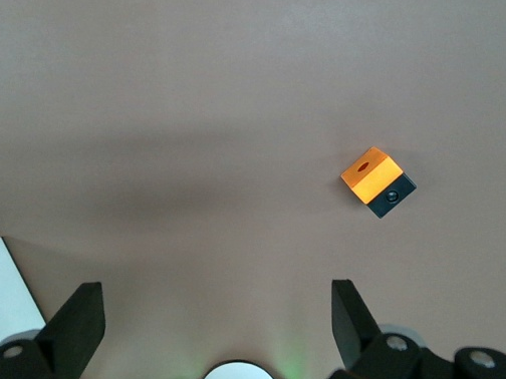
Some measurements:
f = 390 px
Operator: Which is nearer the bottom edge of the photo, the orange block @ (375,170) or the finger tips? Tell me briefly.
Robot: The finger tips are nearer the bottom of the photo than the orange block @ (375,170).
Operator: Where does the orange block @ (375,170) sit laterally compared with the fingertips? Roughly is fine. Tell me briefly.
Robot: 20 cm right, approximately.
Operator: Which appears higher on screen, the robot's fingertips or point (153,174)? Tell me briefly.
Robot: In the camera image, point (153,174) appears higher than the robot's fingertips.
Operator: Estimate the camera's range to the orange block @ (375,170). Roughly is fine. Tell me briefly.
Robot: That's 55 cm.
